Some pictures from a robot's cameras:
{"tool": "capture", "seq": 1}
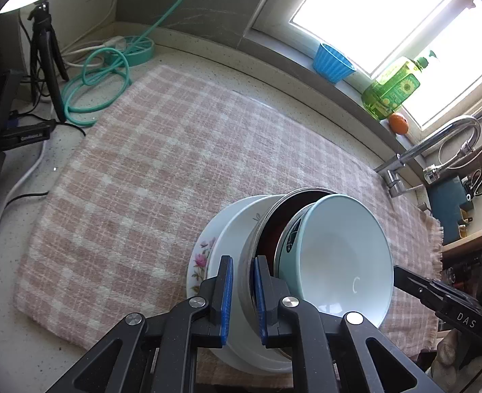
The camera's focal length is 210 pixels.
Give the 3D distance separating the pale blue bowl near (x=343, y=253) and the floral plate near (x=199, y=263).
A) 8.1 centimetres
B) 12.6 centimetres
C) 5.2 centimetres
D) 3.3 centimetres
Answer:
B
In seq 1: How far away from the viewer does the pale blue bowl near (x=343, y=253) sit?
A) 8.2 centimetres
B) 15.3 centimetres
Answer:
B
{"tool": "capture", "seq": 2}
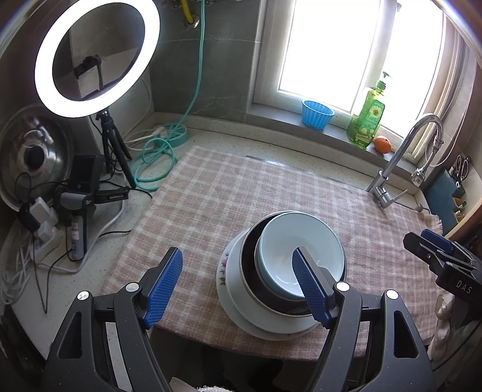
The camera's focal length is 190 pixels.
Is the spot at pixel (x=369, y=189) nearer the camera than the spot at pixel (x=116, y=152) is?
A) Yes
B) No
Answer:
B
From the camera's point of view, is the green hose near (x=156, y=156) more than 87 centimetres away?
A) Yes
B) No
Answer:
B
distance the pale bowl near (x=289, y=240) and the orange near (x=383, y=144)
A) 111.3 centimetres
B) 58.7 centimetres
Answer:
B
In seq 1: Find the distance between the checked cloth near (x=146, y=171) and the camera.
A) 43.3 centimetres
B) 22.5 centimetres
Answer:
B
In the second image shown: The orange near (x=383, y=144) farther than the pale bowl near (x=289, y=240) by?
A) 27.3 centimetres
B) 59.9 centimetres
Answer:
A
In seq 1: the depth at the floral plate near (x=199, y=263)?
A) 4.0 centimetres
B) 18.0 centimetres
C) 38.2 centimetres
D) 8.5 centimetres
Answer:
B
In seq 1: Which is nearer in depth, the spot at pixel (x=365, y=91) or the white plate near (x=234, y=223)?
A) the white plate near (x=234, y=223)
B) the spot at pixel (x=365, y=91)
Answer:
A
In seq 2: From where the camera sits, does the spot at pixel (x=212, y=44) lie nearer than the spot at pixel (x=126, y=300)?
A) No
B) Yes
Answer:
A
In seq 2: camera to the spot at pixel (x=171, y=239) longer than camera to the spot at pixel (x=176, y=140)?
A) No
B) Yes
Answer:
A
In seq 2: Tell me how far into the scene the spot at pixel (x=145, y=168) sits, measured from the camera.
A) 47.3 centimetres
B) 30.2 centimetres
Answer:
A
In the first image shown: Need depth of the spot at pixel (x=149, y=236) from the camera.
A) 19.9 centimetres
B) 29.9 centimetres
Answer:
A
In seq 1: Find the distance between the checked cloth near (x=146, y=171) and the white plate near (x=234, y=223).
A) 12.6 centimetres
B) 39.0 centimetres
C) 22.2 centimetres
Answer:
A
